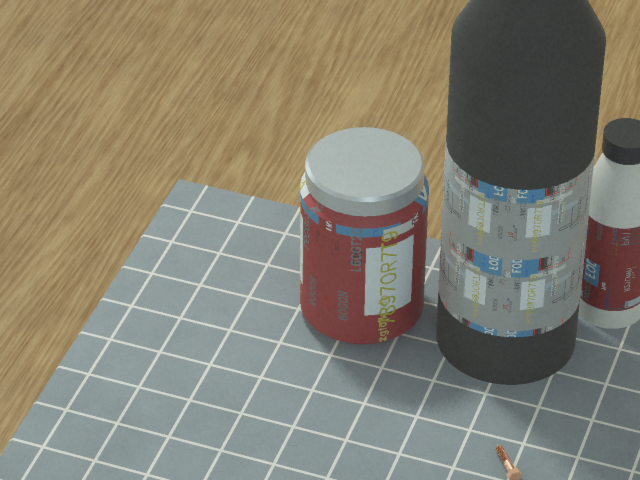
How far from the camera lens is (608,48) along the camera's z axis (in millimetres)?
2892

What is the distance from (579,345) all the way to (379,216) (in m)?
0.165

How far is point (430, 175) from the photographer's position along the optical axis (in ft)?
8.870

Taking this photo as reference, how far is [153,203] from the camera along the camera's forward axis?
2.663 meters

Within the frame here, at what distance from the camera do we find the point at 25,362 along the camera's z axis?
8.089ft

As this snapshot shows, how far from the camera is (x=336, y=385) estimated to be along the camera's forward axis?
148.5 centimetres

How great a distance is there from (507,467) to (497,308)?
9.6 centimetres

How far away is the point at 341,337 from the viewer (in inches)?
59.25

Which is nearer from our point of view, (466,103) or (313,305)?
(466,103)

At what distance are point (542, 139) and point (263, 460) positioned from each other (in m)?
0.257

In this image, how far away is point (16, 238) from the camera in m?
2.615

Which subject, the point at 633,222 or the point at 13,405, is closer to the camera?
the point at 633,222

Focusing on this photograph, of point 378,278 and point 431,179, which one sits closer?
point 378,278

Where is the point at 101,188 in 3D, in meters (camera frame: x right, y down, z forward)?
(-0.244, -0.057, 2.682)

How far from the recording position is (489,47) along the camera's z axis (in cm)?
134.0

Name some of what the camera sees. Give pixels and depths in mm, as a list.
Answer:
- bolt (508,464): 1425 mm

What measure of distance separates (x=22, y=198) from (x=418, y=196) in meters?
1.268

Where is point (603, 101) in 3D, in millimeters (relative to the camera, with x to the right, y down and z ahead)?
(331, -162, 2811)
